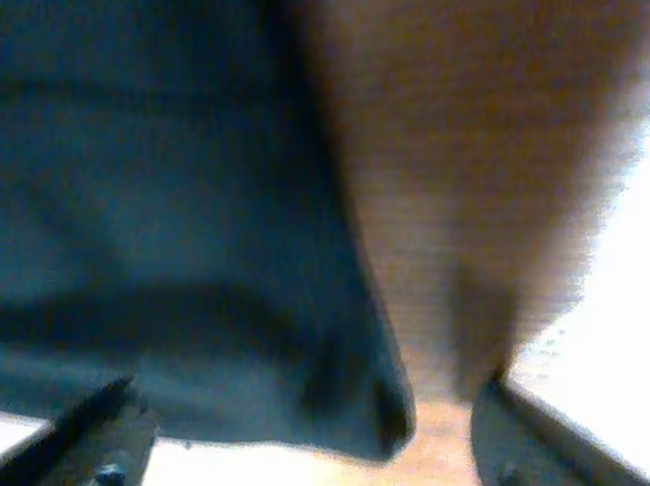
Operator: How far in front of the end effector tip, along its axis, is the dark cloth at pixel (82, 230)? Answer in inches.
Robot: 0.6 inches
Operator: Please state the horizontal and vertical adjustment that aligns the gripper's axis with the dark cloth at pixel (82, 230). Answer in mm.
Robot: left: 43 millimeters, then up: 29 millimeters
